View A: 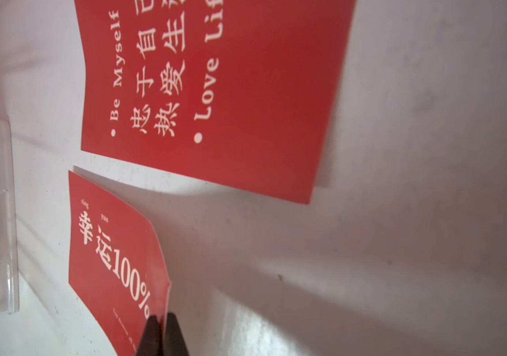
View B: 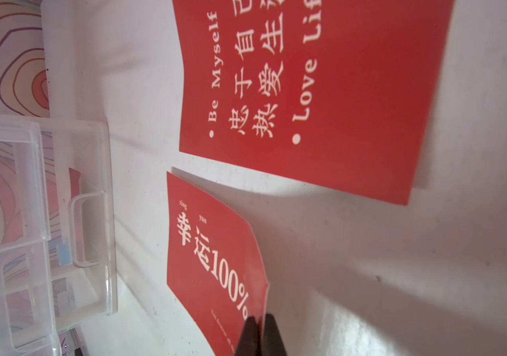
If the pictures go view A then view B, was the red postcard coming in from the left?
yes
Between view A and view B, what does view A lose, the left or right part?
left
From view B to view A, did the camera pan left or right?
right
